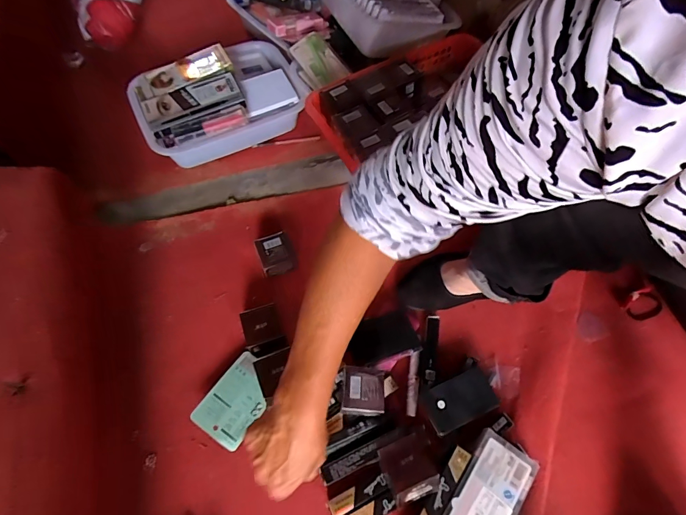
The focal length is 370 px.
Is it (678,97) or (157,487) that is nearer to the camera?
(678,97)

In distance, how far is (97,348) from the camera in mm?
497

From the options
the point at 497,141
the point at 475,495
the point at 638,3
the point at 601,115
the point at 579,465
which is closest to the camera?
the point at 638,3

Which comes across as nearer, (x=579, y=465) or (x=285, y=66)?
(x=579, y=465)

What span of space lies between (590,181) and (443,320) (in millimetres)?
413

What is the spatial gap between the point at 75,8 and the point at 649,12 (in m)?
1.003

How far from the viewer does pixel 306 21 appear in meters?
0.764

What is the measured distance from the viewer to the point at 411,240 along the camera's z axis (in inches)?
11.78

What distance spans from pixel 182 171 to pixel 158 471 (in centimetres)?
48.9

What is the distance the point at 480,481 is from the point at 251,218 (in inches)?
19.80

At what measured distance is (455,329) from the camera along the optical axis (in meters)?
0.575

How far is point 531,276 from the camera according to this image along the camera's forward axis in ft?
1.406

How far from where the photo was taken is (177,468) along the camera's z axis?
47.6 centimetres

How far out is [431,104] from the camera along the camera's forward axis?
61.7cm

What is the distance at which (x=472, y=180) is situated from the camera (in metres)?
0.228

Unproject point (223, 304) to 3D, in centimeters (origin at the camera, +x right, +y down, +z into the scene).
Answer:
(-18.5, 7.2, 57.6)

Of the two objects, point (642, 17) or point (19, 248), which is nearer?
point (642, 17)

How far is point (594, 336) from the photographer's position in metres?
0.581

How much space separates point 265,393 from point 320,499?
0.483 feet

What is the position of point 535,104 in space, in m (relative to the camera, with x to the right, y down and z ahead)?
(0.092, -0.073, 0.179)

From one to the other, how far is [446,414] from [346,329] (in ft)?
0.838

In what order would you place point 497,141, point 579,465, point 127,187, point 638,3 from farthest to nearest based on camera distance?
point 127,187, point 579,465, point 497,141, point 638,3

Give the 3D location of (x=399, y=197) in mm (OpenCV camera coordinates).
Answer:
(41, -44, 271)
